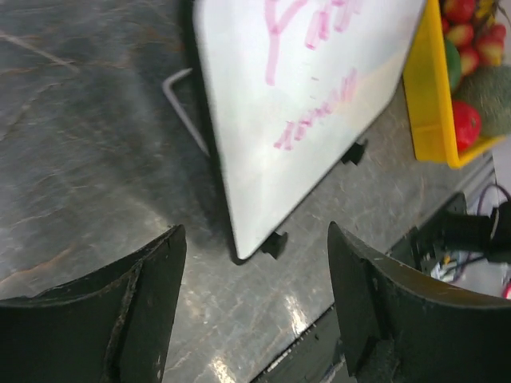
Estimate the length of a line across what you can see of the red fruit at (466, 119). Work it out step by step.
Physical size ≈ 6.3 cm
Edges: (465, 103), (469, 146)
Apparent size = √((469 - 465)² + (146 - 103)²) = 43 px
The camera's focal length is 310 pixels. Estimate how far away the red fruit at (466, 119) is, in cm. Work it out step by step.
Distance = focal length × physical size / apparent size = 310 × 6.3 / 43 = 45.4 cm
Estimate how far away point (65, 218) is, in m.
0.20
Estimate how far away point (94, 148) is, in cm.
21.1
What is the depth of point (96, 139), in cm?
21.1
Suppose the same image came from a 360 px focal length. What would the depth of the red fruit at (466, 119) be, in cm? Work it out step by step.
Distance = focal length × physical size / apparent size = 360 × 6.3 / 43 = 52.7 cm
